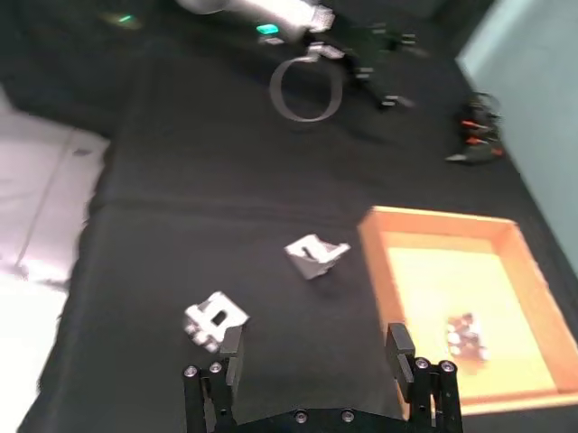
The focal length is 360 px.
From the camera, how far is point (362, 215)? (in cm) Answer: About 41.8 centimetres.
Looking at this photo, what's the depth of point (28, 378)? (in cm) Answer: Estimated at 58.6 centimetres.
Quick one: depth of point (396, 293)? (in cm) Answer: Roughly 33.0 centimetres.
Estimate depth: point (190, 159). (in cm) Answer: Estimated at 38.4 centimetres.
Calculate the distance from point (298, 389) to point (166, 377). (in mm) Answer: roughly 105 millimetres
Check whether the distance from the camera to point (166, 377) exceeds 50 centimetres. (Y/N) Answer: N
